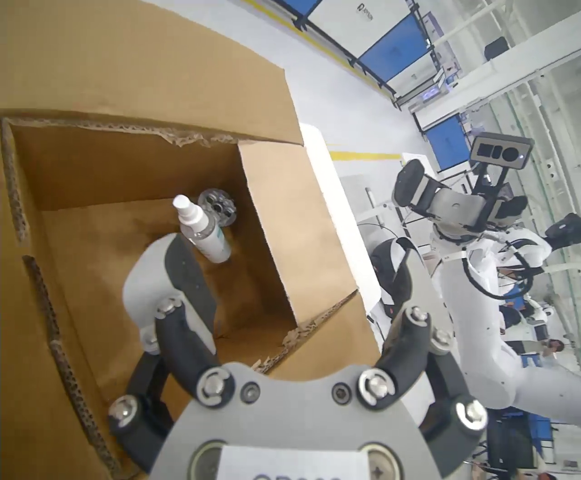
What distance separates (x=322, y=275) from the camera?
28.5 centimetres

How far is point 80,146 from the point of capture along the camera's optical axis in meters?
0.157

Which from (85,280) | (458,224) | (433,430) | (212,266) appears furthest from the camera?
(212,266)

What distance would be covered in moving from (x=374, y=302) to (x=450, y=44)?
255.78 inches

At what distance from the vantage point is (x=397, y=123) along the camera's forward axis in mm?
4330

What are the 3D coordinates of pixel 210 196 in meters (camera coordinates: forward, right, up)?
(0.307, -0.121, 0.063)

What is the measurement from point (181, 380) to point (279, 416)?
30mm

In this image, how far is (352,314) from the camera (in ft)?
0.980

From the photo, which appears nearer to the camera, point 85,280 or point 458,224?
point 85,280

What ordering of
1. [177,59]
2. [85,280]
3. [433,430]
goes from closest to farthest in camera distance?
1. [433,430]
2. [177,59]
3. [85,280]

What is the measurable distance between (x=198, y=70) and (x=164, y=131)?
0.081 meters

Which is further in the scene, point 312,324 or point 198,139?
point 312,324

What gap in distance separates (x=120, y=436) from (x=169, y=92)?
237 mm

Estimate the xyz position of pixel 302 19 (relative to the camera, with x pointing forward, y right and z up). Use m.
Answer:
(2.516, 0.082, 2.721)

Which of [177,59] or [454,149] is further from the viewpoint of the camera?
[454,149]

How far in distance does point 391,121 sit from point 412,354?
500.0 cm

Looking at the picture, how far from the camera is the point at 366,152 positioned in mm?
2867

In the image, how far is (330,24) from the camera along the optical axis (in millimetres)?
2709

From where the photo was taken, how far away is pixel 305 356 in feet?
0.722

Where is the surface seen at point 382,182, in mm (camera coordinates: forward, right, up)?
(2860, 1154, 772)

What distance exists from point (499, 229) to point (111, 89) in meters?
0.391

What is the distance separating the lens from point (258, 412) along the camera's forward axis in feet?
0.182

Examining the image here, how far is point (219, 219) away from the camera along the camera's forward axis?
305 mm
